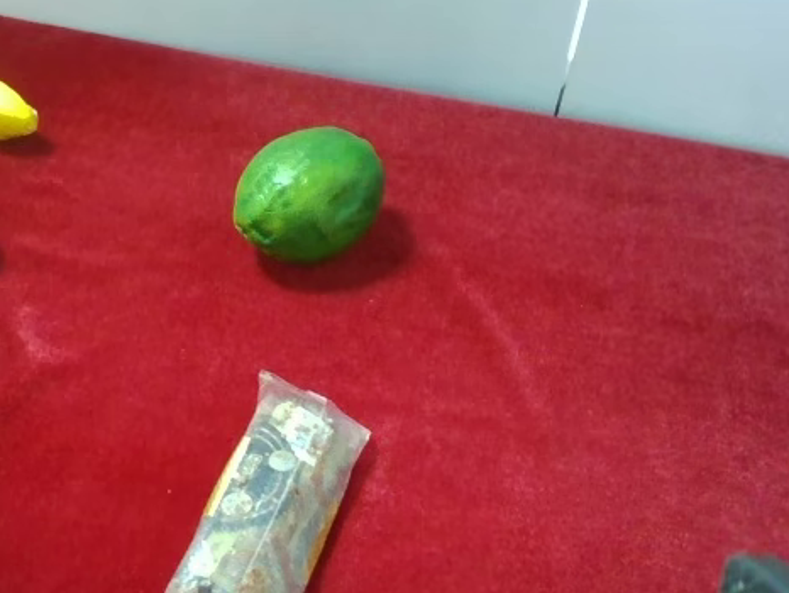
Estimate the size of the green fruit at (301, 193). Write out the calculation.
Actual size ≈ 7.5 cm
Edges: (236, 193), (381, 193)
Size in the image = 381 - 236 = 145 px
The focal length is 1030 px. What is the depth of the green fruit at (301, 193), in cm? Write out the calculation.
Depth = focal length * actual size / size in the image = 1030 * 7.5 / 145 = 53.3 cm
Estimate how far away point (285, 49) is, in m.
0.685
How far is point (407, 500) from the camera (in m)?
0.453
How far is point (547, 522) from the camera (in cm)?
44.7
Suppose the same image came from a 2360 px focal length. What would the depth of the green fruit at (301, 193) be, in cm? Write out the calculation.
Depth = focal length * actual size / size in the image = 2360 * 7.5 / 145 = 122.1 cm
